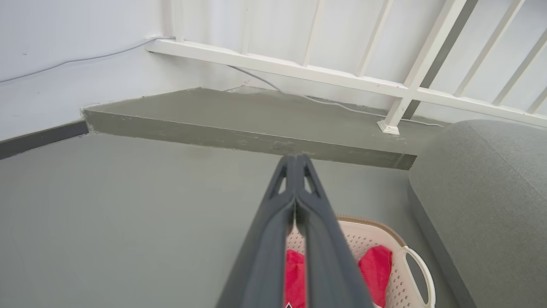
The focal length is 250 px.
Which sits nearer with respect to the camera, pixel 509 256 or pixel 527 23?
pixel 509 256

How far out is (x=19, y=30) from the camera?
510mm

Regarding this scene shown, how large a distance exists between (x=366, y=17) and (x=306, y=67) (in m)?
0.378

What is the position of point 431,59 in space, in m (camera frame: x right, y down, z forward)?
(0.522, -0.313, 0.773)

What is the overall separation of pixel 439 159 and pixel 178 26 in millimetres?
789

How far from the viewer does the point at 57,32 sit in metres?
0.558

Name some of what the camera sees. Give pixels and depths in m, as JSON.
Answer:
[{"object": "basket", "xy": [407, 303], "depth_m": 0.418}, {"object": "garment", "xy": [375, 272], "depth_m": 0.475}]

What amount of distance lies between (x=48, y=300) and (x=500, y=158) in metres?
0.874

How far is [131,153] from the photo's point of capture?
2.353ft

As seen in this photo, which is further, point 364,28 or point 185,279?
point 364,28

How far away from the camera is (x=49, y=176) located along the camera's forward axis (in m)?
0.610

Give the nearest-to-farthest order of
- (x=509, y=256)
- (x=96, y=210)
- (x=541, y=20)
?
(x=509, y=256) < (x=96, y=210) < (x=541, y=20)

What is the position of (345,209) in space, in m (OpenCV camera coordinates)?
(0.206, 0.158, 0.698)

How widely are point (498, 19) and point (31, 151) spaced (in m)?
1.599

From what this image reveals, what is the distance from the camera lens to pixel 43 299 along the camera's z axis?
1.386ft

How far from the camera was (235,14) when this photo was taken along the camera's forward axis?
865 mm

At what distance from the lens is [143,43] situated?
70.8 cm

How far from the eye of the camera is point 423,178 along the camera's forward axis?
619 millimetres
